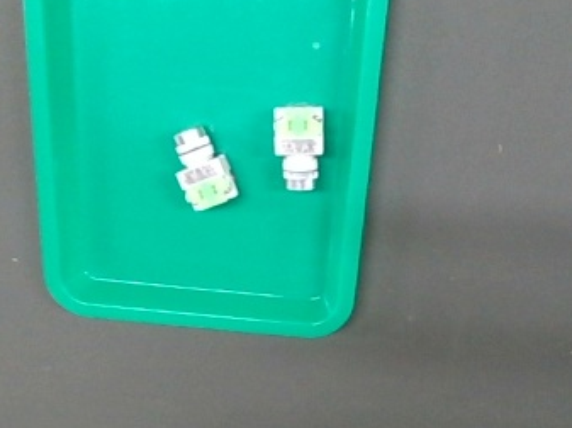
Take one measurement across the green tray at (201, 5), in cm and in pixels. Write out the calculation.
True span ≈ 26.3 cm
Opposite edges: (31, 92), (375, 120)
Span in pixels = √((375 − 31)² + (120 − 92)²) = 345 px
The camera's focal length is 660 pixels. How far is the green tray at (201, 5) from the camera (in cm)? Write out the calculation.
Depth = focal length × true span ÷ span in pixels = 660 × 26.3 ÷ 345 = 50.3 cm
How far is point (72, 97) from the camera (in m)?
0.522
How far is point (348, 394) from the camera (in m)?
0.614
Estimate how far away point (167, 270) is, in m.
0.577
